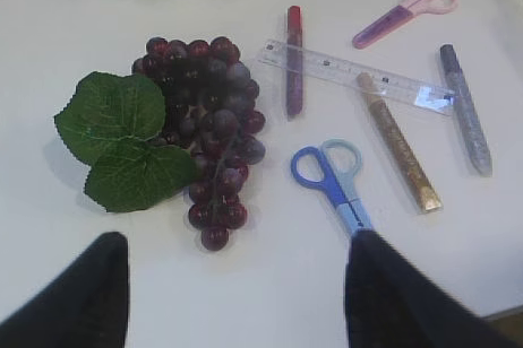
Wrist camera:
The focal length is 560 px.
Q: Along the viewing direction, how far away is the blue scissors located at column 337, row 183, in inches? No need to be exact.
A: 16 inches.
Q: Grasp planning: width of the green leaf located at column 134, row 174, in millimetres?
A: 68 millimetres.
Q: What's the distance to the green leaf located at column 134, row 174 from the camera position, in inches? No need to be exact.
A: 15 inches.
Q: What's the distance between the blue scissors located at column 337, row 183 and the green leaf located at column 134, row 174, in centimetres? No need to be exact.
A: 15 centimetres.
